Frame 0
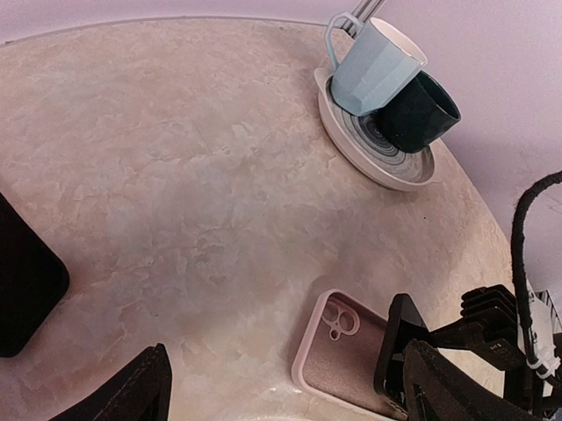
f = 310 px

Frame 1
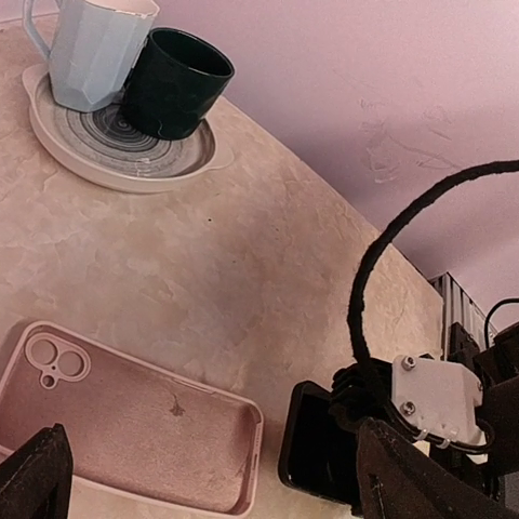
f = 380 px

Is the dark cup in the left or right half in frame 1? left
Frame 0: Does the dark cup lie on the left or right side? right
